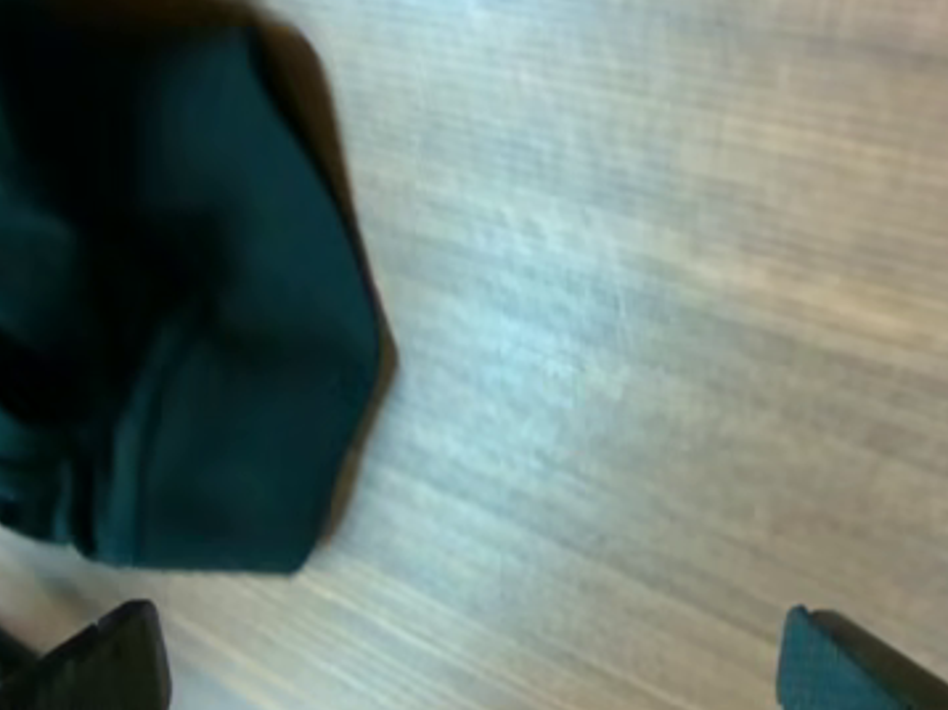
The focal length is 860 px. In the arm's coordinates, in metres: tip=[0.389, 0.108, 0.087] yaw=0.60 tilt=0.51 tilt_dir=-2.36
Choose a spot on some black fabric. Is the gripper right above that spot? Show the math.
Black fabric: pixel (27, 173)
Spot straight below the gripper: (737, 288)
Gap right in the image ≈ -0.157 m
Gap up in the image ≈ 0.011 m
Image right, in the arm's axes = (cos(yaw), sin(yaw)) = (cos(0.60), sin(0.60)) = (0.825, 0.565)
Image up, in the arm's axes = (-sin(yaw), cos(yaw)) = (-0.565, 0.825)
Move = gap right × image right + gap up × image up = -0.157 × (0.825, 0.565) + 0.011 × (-0.565, 0.825) = (-0.136, -0.080) m
Goal = tip + move = (0.389, 0.108) + (-0.136, -0.080) = (0.253, 0.028) m
Length of the move = √((-0.136)² + (-0.080)²) = 0.158 m
Lined up (within 0.02 m)? 0.158 ≥ 0.02, so no
